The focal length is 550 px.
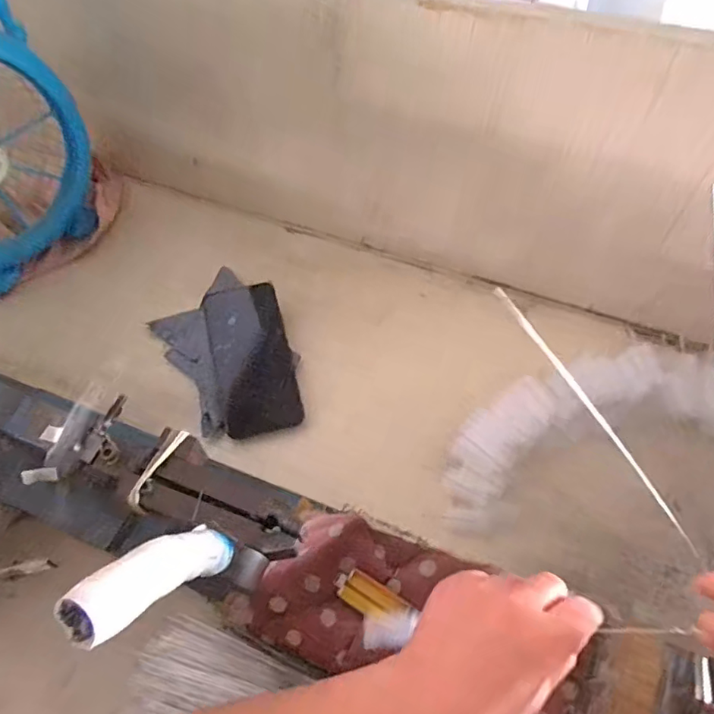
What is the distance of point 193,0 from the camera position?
52.0 cm

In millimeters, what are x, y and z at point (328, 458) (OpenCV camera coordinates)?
(-30, 102, 533)

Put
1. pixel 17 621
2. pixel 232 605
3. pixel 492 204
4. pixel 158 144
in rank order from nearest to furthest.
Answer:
pixel 232 605 → pixel 17 621 → pixel 492 204 → pixel 158 144

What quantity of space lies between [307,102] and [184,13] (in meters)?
0.137

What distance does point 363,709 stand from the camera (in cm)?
26.8

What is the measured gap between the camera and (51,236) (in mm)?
650

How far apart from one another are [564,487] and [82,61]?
0.628 meters

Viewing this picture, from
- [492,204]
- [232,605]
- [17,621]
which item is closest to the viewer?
[232,605]

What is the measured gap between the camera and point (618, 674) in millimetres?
373

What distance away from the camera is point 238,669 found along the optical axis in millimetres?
409

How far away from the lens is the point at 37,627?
443 mm

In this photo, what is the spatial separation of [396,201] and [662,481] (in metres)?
0.375

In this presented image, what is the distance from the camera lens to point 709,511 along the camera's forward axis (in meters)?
0.471

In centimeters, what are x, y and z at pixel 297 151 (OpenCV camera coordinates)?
(-6.6, -21.7, 60.0)

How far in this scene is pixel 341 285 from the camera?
24.71 inches

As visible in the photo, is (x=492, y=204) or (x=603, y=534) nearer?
(x=603, y=534)

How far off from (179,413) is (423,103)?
14.50 inches

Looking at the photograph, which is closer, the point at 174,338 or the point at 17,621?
the point at 17,621

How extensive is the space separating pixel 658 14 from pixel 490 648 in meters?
1.933

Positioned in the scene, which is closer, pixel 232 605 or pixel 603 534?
pixel 232 605

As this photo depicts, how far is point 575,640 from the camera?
0.930 ft

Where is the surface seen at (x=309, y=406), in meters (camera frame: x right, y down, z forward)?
(-0.050, 0.052, 0.553)

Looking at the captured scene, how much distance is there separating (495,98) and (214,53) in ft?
0.932
